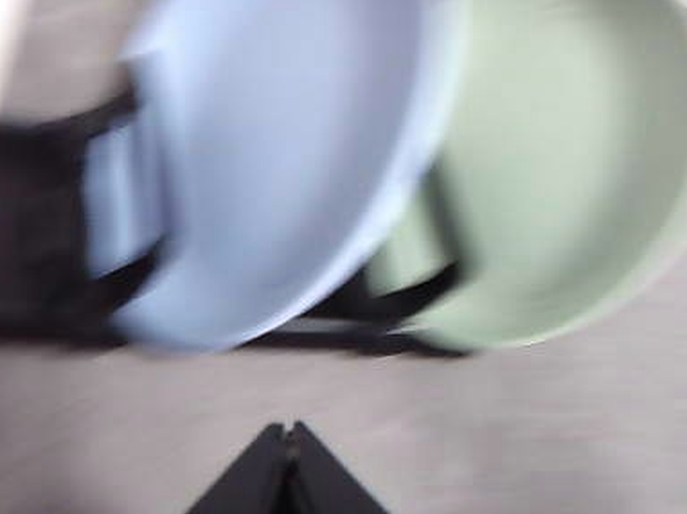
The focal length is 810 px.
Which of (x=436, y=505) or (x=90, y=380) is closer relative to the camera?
(x=90, y=380)

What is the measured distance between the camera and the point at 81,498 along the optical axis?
12.70 inches

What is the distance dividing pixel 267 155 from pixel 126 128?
0.263 ft

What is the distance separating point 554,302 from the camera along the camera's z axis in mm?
382

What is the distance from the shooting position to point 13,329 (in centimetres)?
33.4

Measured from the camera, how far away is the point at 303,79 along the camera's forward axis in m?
0.350

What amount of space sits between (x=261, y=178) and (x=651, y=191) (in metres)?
0.170

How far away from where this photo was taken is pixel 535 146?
43.1 cm

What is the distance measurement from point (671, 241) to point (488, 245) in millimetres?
96

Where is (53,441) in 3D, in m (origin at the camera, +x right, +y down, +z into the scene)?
(-0.120, 0.076, 0.329)

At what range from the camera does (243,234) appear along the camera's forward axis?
1.133 ft

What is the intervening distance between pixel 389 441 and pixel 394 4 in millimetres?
214

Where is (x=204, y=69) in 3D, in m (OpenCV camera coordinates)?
(-0.067, -0.091, 0.394)

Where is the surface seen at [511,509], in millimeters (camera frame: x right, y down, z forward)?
(87, 132, 430)

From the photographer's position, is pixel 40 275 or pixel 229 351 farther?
pixel 229 351

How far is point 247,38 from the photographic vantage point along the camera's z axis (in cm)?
38.0

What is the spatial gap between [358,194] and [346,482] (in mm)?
199

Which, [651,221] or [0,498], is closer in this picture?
[0,498]

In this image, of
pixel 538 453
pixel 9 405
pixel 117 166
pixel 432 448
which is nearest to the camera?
pixel 9 405

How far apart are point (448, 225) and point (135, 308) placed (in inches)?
6.28

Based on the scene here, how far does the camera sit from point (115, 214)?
376 mm

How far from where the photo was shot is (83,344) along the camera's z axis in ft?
1.161

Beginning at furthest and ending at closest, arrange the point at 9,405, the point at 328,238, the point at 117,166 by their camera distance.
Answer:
1. the point at 117,166
2. the point at 9,405
3. the point at 328,238
